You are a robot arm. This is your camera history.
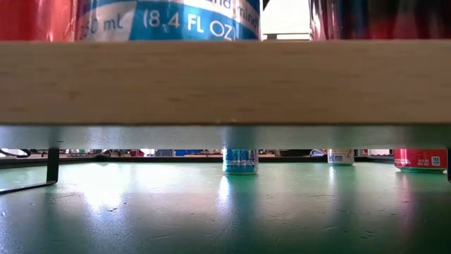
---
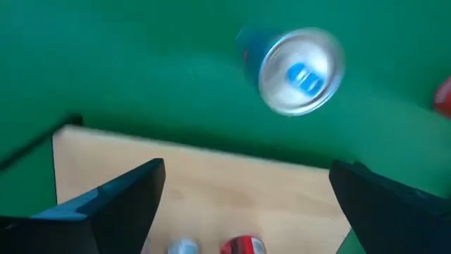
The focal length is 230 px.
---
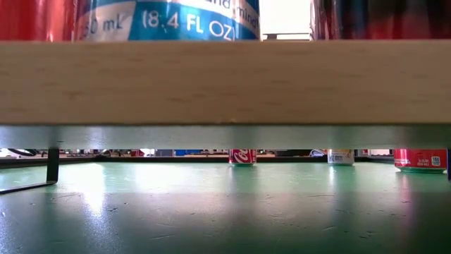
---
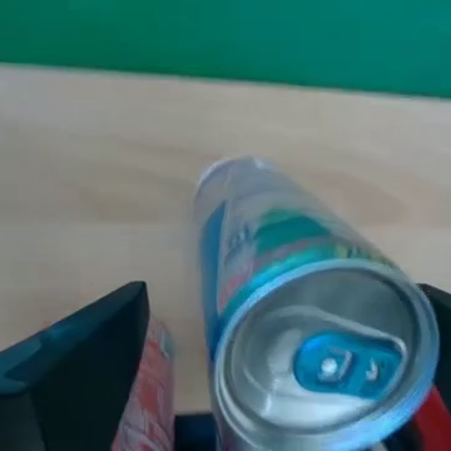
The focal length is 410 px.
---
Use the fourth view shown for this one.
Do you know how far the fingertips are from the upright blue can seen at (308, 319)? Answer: The fingertips are 26 mm from the upright blue can seen at (308, 319).
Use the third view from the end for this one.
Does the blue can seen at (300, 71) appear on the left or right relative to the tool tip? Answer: My answer: right.
